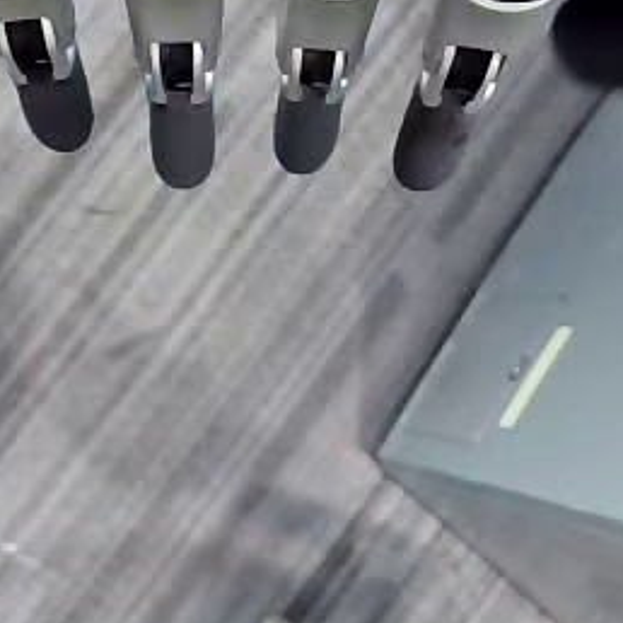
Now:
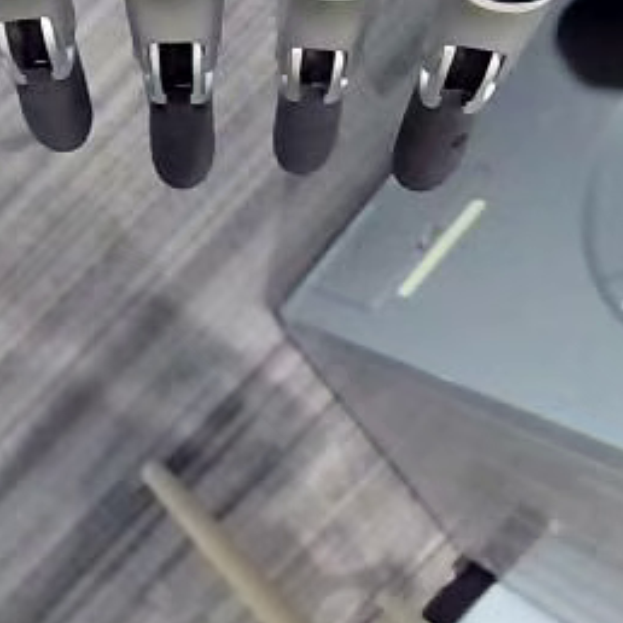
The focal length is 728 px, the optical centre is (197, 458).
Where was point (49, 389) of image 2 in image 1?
[168, 562]
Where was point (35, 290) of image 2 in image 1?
[147, 474]
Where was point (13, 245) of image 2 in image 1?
[123, 436]
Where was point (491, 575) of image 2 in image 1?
out of view
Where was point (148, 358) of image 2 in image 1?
[257, 518]
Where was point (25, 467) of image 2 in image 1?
out of view
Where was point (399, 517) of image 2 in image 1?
out of view
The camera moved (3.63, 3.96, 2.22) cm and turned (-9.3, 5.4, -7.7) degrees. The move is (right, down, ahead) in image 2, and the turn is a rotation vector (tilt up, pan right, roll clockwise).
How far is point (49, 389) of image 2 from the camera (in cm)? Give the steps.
Match in image 1: (168, 562)
Lens distortion: small
Without the rotation = (168, 562) rotated by (9.3, -5.4, 7.7) degrees = (94, 434)
Shift in x = 94 − 49 = 45 px
Pixels from centre = 94 − 197 = -103 px
Depth = (focal length × move right − pixels from centre × move ahead) ÷ shift = (728 × 3.63 − (-103) × 2.22) ÷ 45 = (2642.64 − (-228.66)) ÷ 45 = 2871.3 ÷ 45 = 63.8 cm
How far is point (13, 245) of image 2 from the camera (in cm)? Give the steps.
Match in image 1: (123, 436)
Lens distortion: small
Without the rotation = (123, 436) rotated by (9.3, -5.4, 7.7) degrees = (63, 300)
Shift in y = 300 − 245 = 55 px
Pixels from centre = 300 − 458 = -158 px
Depth = (focal length × move down − pixels from centre × move ahead) ÷ shift = (728 × 3.96 − (-158) × 2.22) ÷ 55 = (2882.88 − (-350.76)) ÷ 55 = 3233.64 ÷ 55 = 58.8 cm
